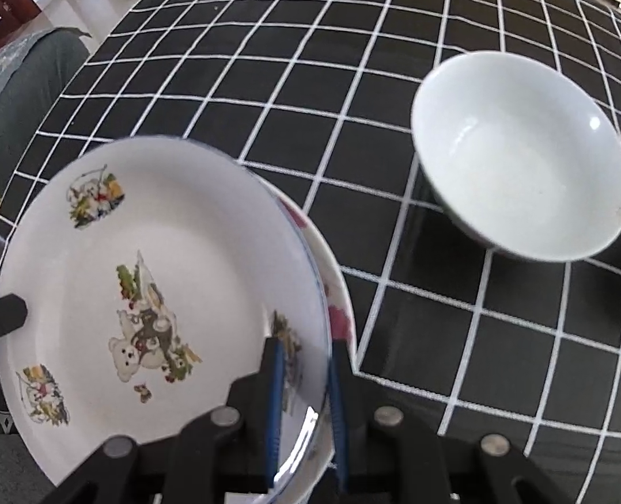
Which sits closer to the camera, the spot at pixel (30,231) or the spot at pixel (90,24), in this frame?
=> The spot at pixel (30,231) is closest.
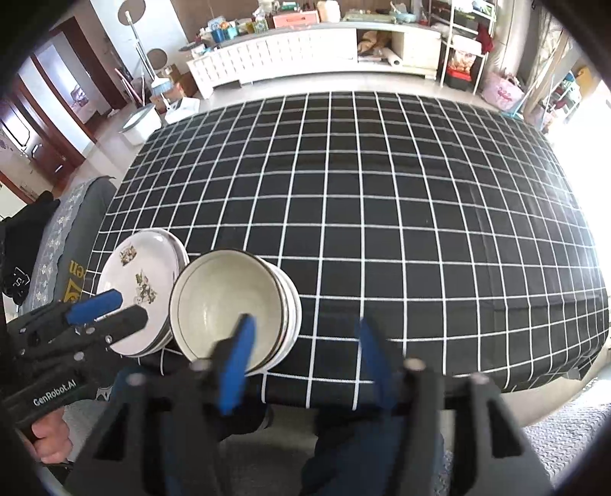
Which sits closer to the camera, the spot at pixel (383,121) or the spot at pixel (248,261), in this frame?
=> The spot at pixel (248,261) is closest.
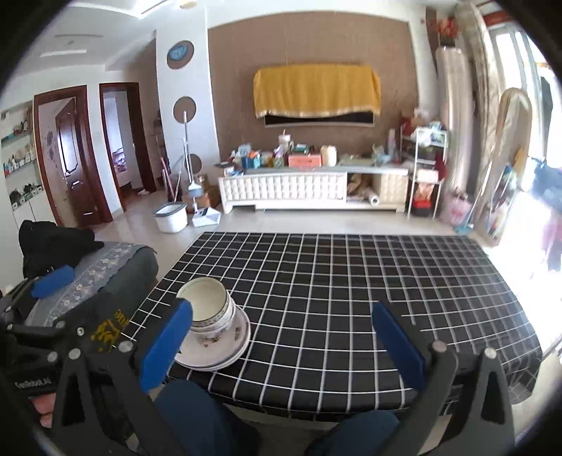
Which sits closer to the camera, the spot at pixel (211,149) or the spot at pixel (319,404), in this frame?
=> The spot at pixel (319,404) is closest.
